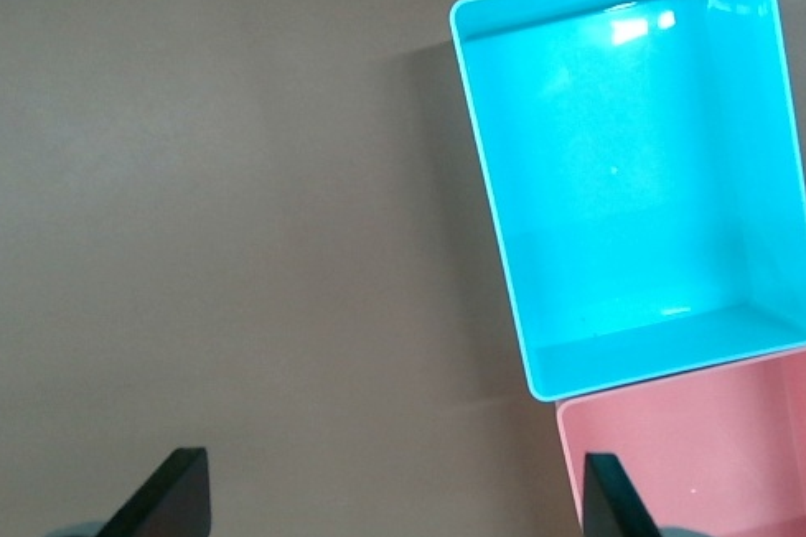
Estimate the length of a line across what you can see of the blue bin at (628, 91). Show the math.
Real size ≈ 25.4 cm
Opposite edges: (490, 201), (795, 135)
Apparent size = √((795 − 490)² + (201 − 135)²) = 312 px
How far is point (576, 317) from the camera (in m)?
0.607
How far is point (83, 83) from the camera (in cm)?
58.3
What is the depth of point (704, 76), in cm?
57.6
